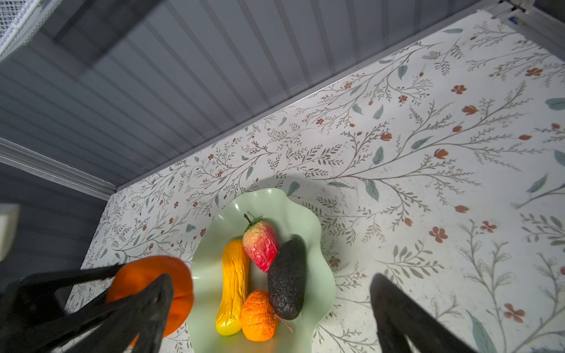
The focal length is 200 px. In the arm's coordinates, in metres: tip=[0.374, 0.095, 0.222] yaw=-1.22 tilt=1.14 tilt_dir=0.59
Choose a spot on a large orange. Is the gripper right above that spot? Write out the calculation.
Large orange: pixel (144, 275)
Where the gripper would land: (351, 306)
Error right in the image ≈ -0.145 m
Error up in the image ≈ 0.020 m
Image right, in the arm's axes = (cos(yaw), sin(yaw)) = (cos(-1.22), sin(-1.22)) = (0.344, -0.939)
Image up, in the arm's axes = (-sin(yaw), cos(yaw)) = (0.939, 0.344)
Move = error right · image right + error up · image up = -0.145 · (0.344, -0.939) + 0.020 · (0.939, 0.344) = (-0.031, 0.143) m
New position = tip + move = (0.374, 0.095) + (-0.031, 0.143) = (0.343, 0.238) m
Length of the move = √((-0.031)² + 0.143²) = 0.146 m
Lined up (within 0.02 m)? 0.146 ≥ 0.02, so no
